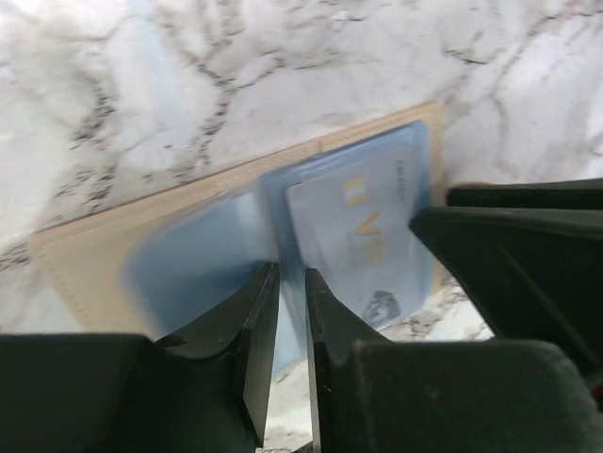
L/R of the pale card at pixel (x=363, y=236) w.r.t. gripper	right
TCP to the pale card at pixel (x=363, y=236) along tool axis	1.8 cm
